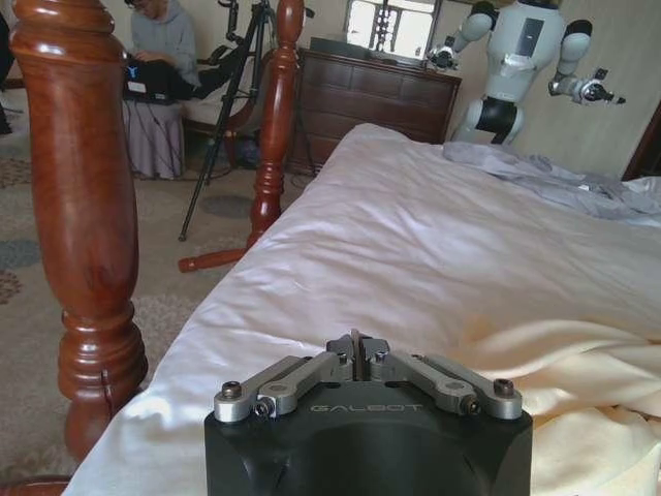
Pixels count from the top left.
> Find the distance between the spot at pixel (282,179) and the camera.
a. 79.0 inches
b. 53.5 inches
b. 53.5 inches
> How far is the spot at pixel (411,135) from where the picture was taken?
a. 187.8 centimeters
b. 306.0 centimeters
b. 306.0 centimeters
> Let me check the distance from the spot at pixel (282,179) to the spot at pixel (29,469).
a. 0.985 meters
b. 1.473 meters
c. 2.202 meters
a. 0.985 meters
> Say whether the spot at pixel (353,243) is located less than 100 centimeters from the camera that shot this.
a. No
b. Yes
b. Yes
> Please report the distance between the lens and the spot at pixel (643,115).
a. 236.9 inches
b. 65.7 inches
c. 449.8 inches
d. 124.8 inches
d. 124.8 inches
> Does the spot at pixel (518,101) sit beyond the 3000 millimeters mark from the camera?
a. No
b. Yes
a. No
